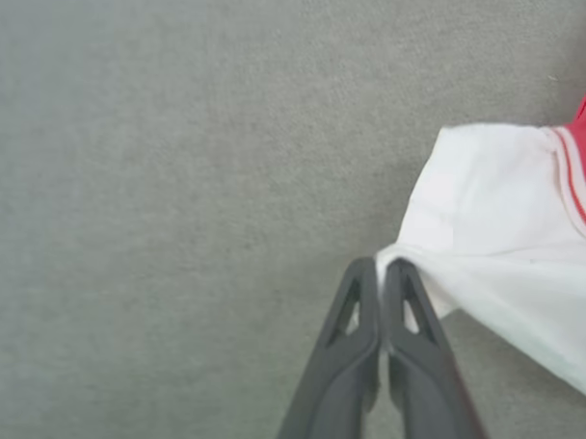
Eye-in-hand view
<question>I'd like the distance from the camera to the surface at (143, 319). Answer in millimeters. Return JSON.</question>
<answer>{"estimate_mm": 237}</answer>
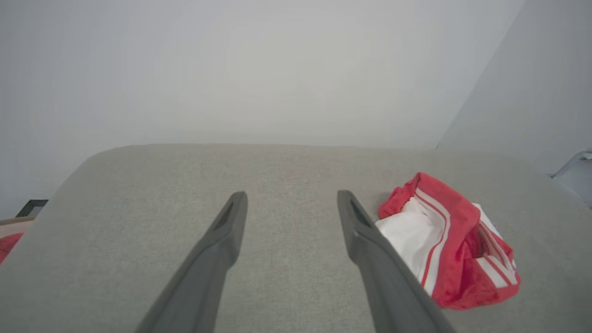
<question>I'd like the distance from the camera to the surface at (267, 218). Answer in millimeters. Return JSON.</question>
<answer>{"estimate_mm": 320}</answer>
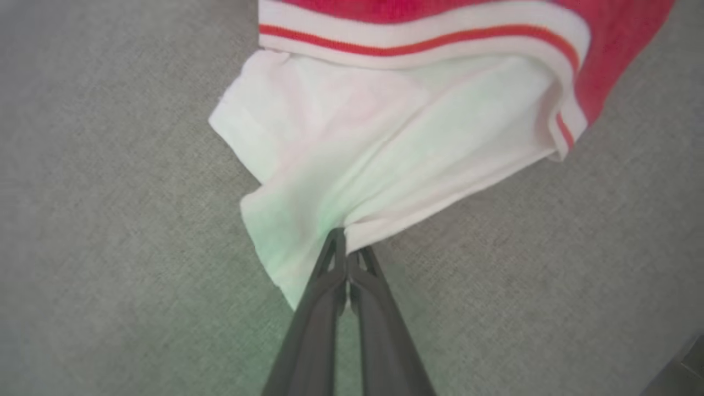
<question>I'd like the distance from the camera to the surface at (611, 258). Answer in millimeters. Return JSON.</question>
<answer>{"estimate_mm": 107}</answer>
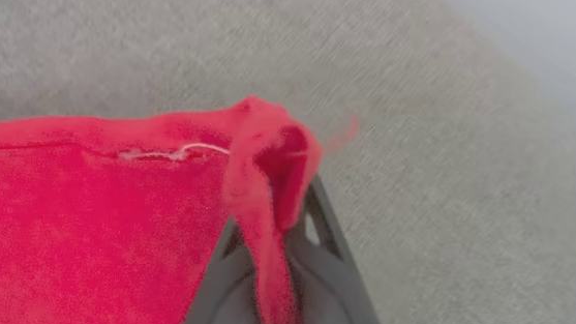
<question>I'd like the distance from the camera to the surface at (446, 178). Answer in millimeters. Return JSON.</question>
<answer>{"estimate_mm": 241}</answer>
